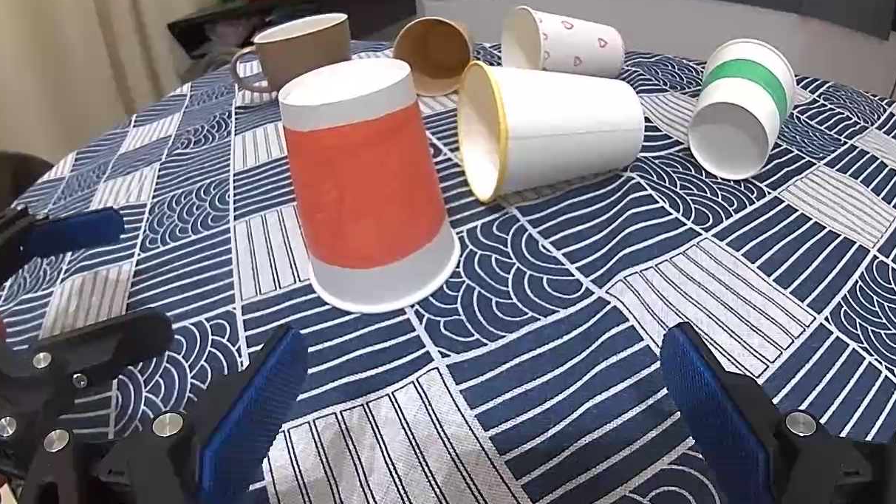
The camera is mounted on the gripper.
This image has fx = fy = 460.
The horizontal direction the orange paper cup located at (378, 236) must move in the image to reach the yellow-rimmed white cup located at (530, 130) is right.
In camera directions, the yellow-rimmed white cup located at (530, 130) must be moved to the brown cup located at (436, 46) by 6.3 centimetres to the left, 10.8 centimetres up and 18.5 centimetres forward.
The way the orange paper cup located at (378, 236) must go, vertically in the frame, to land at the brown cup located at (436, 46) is up.
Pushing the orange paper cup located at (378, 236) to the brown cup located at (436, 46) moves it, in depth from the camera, farther
